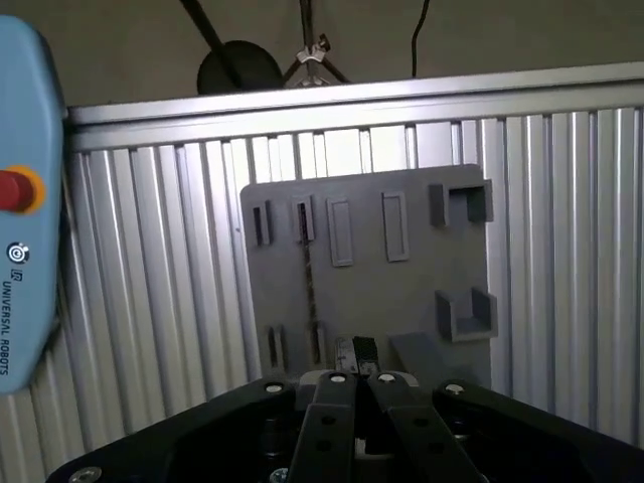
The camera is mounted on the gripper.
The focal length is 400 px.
Operator: From the camera, how far is pixel (312, 394)?
Robot: Depth: 116 mm.
Operator: From the camera, how far is pixel (303, 212)?
Robot: Depth: 321 mm.
Operator: From the camera, how far is pixel (263, 258)?
Robot: Depth: 343 mm.
Operator: From the camera, how far is pixel (89, 250)?
Robot: Depth: 346 mm.
Operator: From the camera, how far is pixel (475, 182)?
Robot: Depth: 305 mm.
